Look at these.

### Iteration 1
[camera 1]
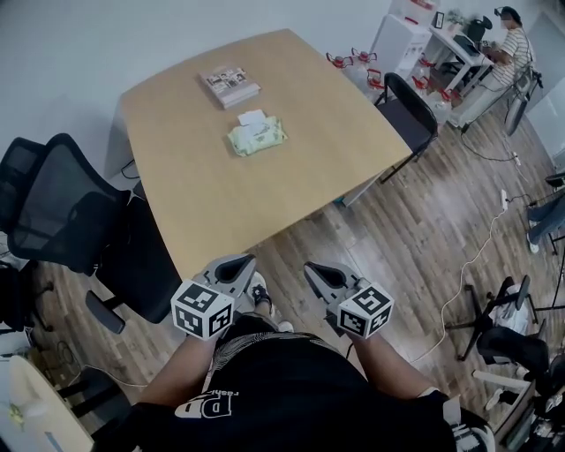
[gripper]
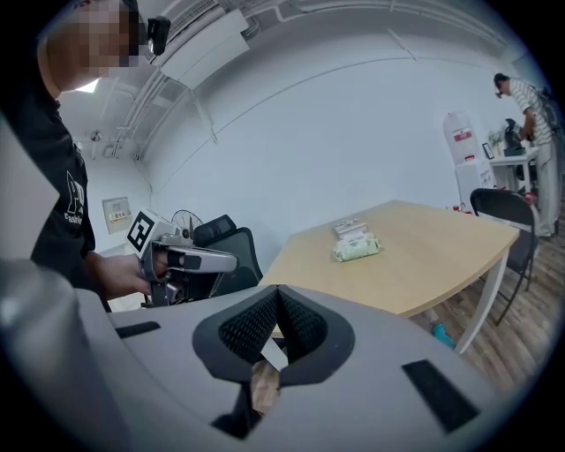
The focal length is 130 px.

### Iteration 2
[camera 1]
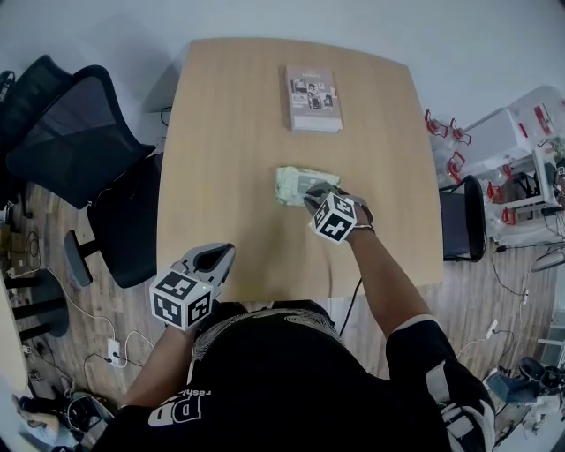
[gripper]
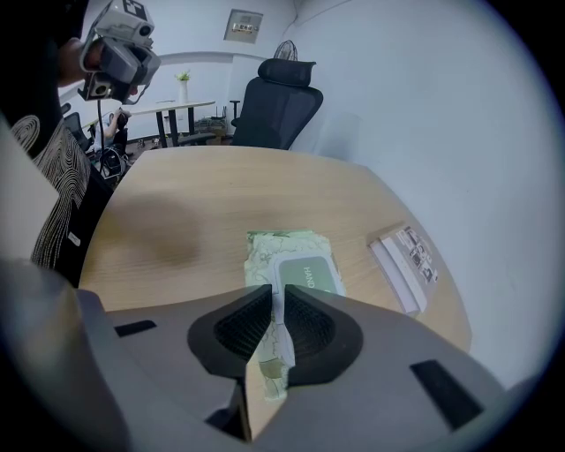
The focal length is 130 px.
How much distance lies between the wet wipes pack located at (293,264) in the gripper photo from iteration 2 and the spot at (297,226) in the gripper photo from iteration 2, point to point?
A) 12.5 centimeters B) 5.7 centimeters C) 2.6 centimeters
A
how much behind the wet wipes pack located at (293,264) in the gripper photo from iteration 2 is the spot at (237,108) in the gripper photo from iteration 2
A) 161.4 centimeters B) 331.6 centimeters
A
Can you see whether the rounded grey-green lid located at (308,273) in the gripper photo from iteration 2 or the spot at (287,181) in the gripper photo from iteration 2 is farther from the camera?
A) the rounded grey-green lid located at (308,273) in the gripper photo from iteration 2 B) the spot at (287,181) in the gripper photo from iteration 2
B
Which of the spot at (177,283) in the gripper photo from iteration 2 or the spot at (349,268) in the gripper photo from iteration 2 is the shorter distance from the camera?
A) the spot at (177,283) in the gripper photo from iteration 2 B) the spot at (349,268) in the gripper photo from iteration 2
A
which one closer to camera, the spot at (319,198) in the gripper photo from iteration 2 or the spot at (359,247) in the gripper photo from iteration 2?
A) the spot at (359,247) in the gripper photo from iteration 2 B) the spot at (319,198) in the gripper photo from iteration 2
A
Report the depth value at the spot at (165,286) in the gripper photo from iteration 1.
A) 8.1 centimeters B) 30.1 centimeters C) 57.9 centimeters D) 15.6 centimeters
D
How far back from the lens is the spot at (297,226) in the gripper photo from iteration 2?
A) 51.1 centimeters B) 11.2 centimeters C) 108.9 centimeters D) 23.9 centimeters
D
